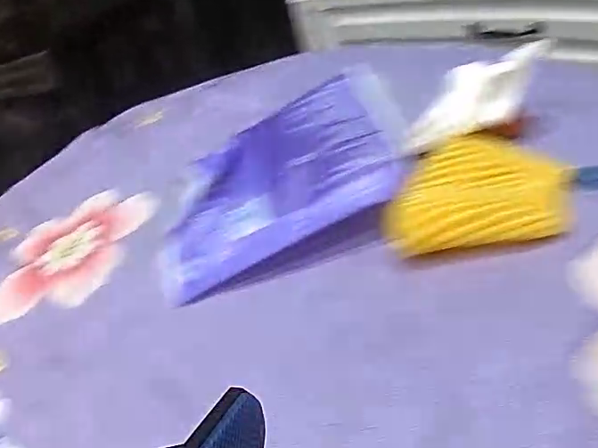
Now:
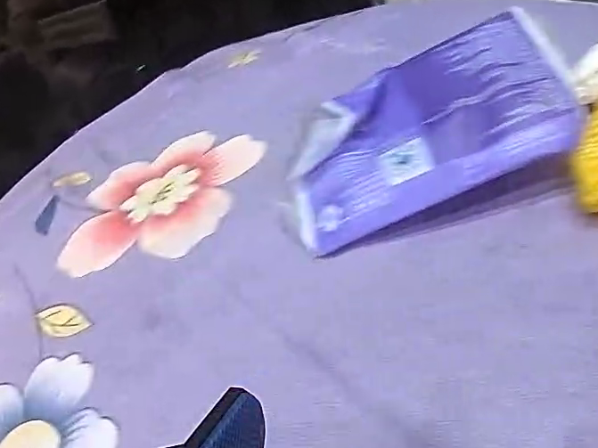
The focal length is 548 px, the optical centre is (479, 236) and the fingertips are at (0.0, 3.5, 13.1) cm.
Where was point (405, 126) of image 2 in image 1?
[255, 184]
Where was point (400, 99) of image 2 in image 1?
[253, 158]
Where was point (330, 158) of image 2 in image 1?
[191, 216]
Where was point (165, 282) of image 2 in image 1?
[66, 328]
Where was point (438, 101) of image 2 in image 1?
[282, 159]
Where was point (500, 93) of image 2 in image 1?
[334, 149]
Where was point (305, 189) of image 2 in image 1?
[169, 245]
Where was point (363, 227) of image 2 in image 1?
[214, 278]
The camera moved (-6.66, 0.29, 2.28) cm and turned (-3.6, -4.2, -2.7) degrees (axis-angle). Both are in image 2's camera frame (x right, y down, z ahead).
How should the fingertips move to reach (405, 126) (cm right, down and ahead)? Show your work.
Same point in image 1: (255, 184)
Lens distortion: too large to triangulate
Depth: about 27.1 cm
Right of the camera = (x - centre x) * depth / focal length = (405 - 479) * 27.1 / 548 = -3.7 cm
Down from the camera = (y - centre y) * depth / focal length = (126 - 236) * 27.1 / 548 = -5.4 cm
From the fingertips = (right, down, depth) - fingertips = (-3.7, -5.4, 27.1) - (0.0, 3.5, 13.1) = (-3.7, -8.9, 14.0) cm
Between the fingers? no
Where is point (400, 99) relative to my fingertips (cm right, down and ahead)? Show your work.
Same point in image 1: (253, 158)
Lens distortion: too large to triangulate
Depth: about 27.9 cm
Right of the camera: about -4.1 cm
Down from the camera: about -7.2 cm
From the fingertips = (right, down, depth) - fingertips = (-4.1, -7.2, 27.9) - (0.0, 3.5, 13.1) = (-4.1, -10.7, 14.8) cm
Between the fingers? no
